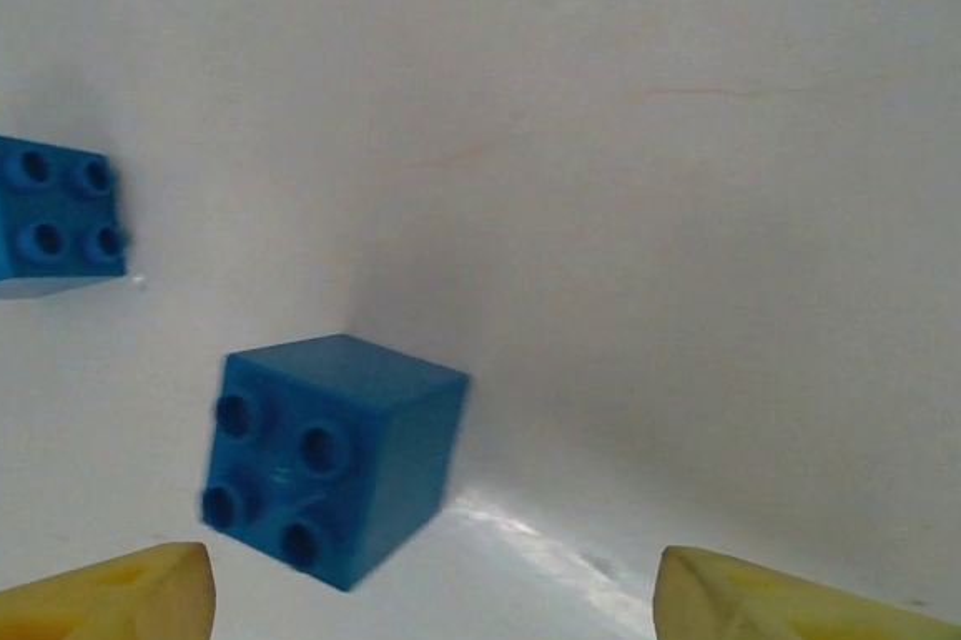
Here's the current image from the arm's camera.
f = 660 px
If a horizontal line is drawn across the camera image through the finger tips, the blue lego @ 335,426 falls above it.
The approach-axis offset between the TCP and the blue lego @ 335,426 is 1.4 centimeters.
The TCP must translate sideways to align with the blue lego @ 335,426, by 1.5 centimeters left.
